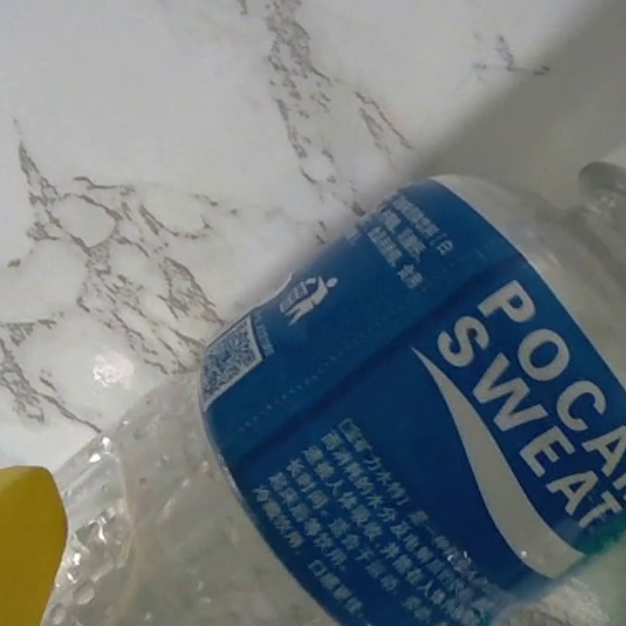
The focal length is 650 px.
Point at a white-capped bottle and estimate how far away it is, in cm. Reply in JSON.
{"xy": [438, 423], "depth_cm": 8.7}
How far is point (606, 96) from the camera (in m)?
0.13
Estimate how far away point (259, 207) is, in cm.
13.0
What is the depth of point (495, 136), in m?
0.13
